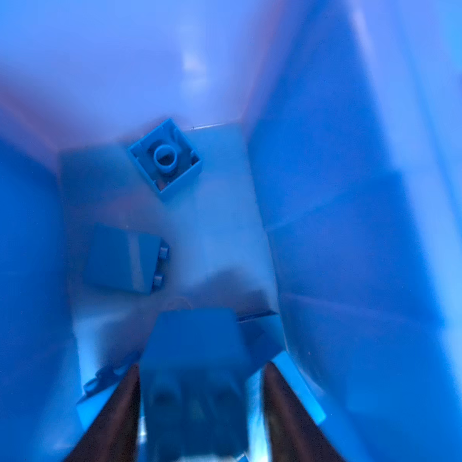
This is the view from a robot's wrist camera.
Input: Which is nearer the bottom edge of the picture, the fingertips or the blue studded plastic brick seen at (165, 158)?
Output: the fingertips
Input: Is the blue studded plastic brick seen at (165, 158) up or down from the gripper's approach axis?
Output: up
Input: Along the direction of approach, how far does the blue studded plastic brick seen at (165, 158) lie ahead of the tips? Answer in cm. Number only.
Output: 9.1
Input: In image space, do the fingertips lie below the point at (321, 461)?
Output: no
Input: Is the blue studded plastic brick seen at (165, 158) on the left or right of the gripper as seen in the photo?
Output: left
